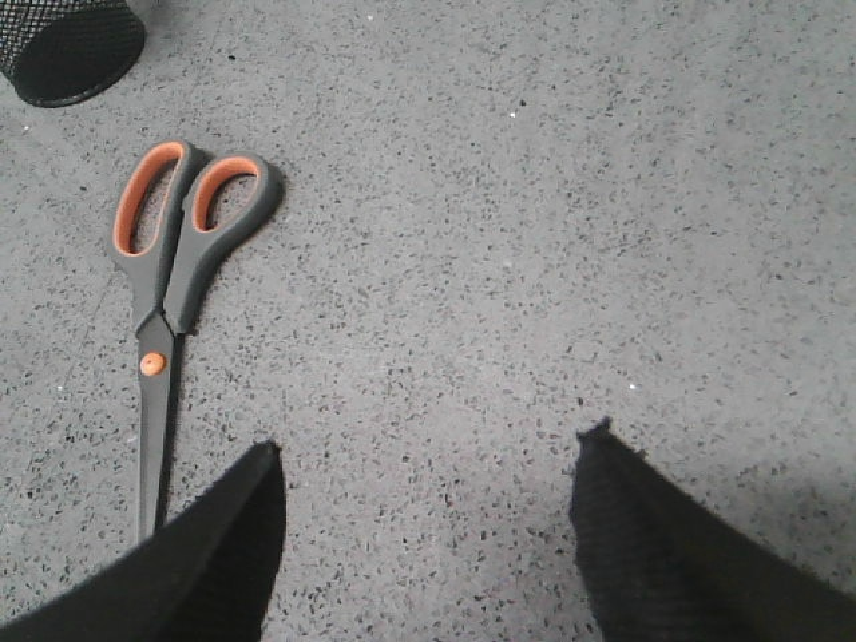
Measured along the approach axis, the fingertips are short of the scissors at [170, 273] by 184 millimeters.
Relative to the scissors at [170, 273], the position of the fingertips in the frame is lower.
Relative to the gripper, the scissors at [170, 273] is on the left.
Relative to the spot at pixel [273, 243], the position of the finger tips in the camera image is lower.
